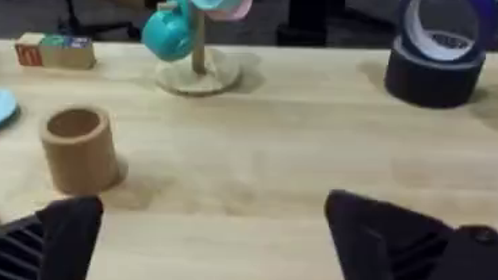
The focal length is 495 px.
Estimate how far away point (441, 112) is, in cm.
51.7
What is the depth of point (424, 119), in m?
0.51
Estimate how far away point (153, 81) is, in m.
0.57
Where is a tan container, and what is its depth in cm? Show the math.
Location: (79, 149)
Endpoints: (47, 160), (112, 142)
Span in pixels = sqrt((112 - 47)^2 + (160 - 142)^2) = 67 px
Real span ≈ 5.4 cm
Depth = focal length * real span / span in pixels = 495 * 5.4 / 67 = 39.9 cm
